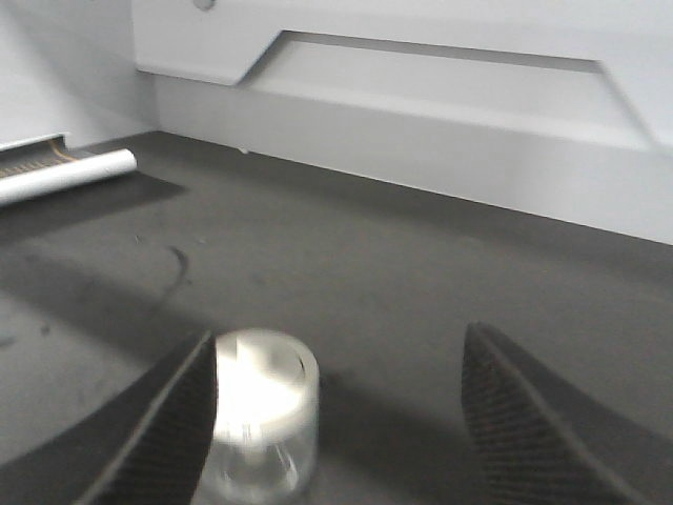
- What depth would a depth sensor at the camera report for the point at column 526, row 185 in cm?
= 83.0
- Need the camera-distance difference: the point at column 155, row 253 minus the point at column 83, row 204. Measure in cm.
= -13.0
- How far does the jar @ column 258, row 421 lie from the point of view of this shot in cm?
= 29.8
